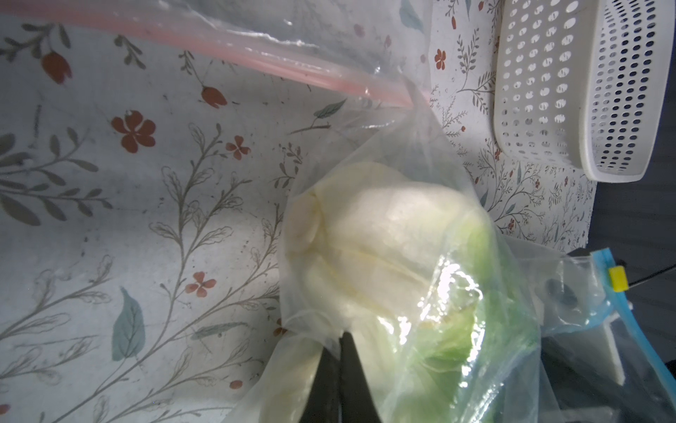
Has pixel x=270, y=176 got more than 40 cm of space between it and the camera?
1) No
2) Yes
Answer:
1
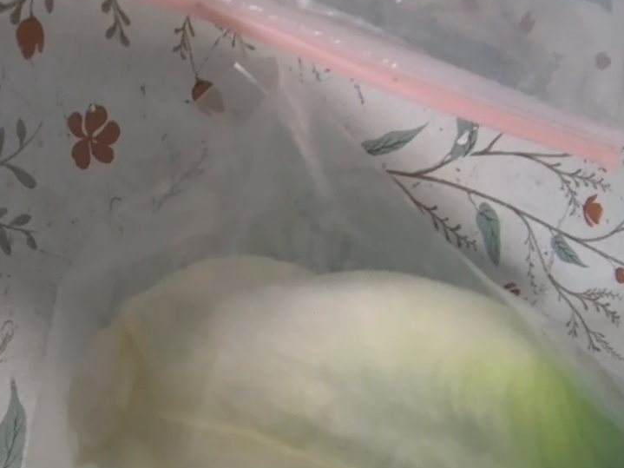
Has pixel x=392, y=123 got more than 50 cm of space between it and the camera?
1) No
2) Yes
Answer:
1
